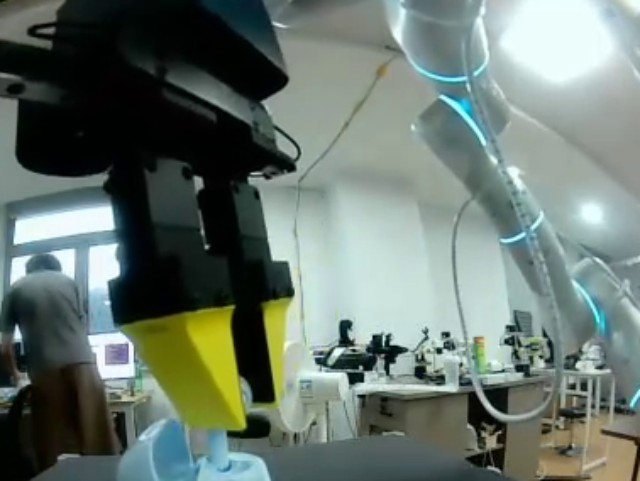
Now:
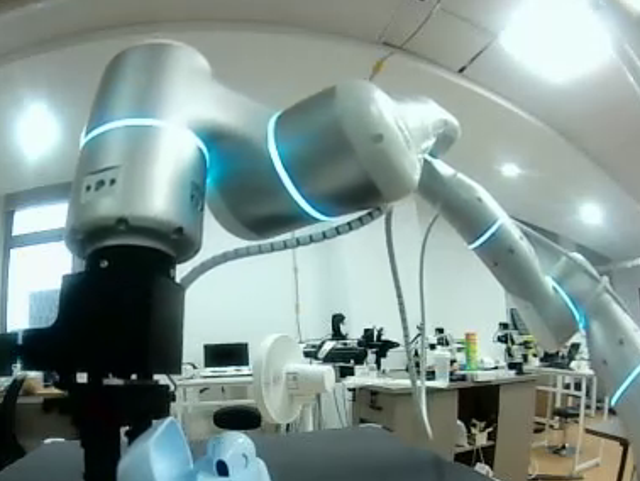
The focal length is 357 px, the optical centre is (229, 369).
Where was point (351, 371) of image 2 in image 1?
[360, 378]
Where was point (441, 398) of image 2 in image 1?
[451, 403]
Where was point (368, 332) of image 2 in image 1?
[376, 338]
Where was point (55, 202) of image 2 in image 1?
[58, 210]
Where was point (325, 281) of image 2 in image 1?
[331, 288]
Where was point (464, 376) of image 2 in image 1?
[473, 380]
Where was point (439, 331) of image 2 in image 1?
[445, 335]
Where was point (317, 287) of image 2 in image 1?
[322, 293]
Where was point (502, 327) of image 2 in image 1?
[508, 330]
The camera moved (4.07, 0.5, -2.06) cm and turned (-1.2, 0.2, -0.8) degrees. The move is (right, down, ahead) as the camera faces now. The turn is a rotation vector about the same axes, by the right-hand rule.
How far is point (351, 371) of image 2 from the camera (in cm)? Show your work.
Same point in image 1: (360, 378)
Lens distortion: too large to triangulate
Estimated depth ~ 178.9 cm
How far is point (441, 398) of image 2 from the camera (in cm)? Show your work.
Same point in image 1: (451, 403)
Lens distortion: too large to triangulate
Estimated depth ~ 141.7 cm
